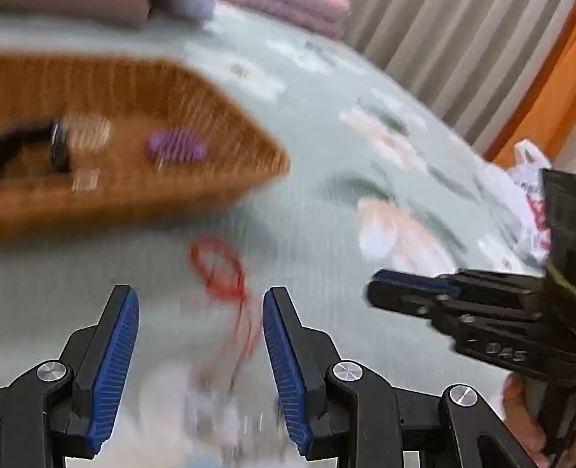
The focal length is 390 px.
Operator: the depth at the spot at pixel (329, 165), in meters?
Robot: 0.510
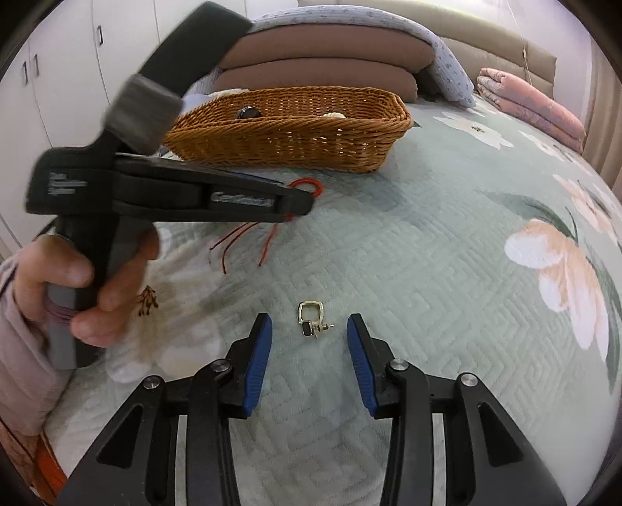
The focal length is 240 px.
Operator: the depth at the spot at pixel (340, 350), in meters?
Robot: 0.117
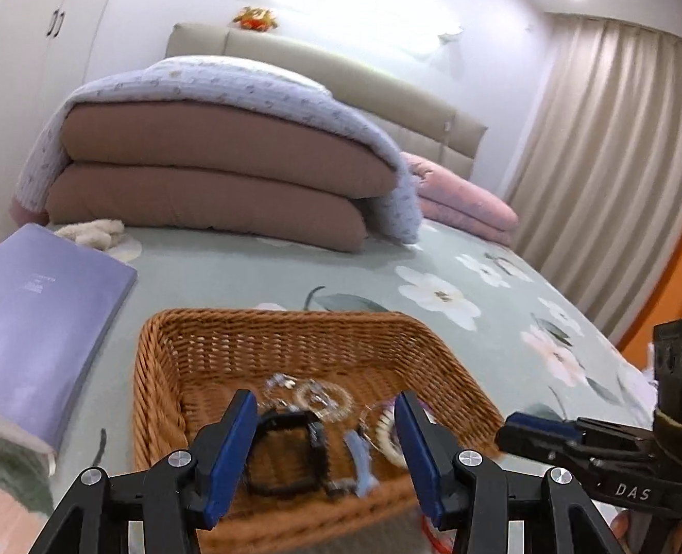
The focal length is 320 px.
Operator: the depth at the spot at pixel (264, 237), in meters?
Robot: 0.568
